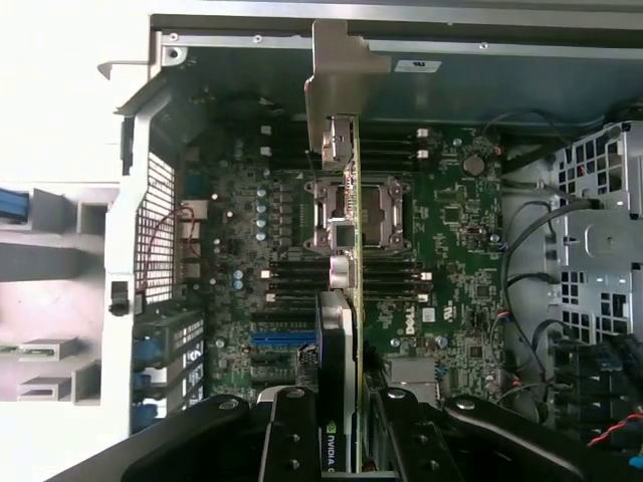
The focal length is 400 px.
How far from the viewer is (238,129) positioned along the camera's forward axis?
377 millimetres

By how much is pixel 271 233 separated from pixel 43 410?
0.279m

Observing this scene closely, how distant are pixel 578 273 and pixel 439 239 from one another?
0.433ft

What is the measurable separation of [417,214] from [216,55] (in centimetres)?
22.8

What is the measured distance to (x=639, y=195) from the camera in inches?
12.29

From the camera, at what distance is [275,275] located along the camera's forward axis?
36.9cm

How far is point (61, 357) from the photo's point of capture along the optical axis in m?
0.360

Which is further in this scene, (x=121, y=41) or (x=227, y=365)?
(x=227, y=365)

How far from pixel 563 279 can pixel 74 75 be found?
534 millimetres

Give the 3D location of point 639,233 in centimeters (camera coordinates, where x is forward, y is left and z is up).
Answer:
(30.9, -25.2, 1.0)

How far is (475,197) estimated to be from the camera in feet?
1.270

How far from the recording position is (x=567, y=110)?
352 mm

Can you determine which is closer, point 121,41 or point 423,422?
point 423,422

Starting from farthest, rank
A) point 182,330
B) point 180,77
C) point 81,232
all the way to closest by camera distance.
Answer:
point 81,232
point 182,330
point 180,77

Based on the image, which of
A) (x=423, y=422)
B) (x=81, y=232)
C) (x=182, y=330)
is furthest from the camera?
(x=81, y=232)

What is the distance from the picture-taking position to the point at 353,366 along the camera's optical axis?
13.0cm

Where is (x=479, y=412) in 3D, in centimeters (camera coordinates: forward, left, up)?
(9.7, -3.9, -4.1)

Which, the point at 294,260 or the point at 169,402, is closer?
the point at 169,402

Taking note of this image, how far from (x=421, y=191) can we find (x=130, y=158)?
0.258 metres

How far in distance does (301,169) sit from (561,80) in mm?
222

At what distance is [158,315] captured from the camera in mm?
294

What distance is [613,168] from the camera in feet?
1.074

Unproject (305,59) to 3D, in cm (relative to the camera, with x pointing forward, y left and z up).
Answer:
(25.7, 1.0, 12.1)
